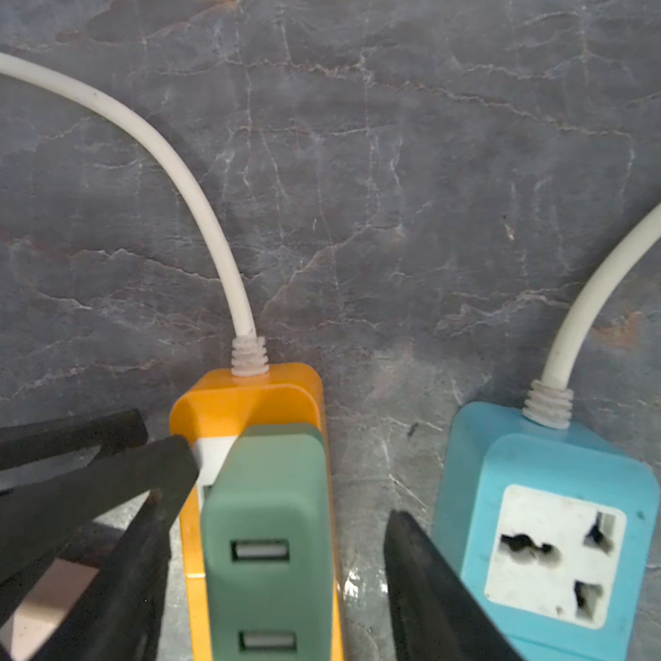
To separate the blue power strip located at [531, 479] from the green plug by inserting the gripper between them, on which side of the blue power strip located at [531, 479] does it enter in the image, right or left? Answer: Left
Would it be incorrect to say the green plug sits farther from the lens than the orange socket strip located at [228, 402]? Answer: Yes
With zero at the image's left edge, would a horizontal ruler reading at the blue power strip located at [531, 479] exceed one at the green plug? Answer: Yes
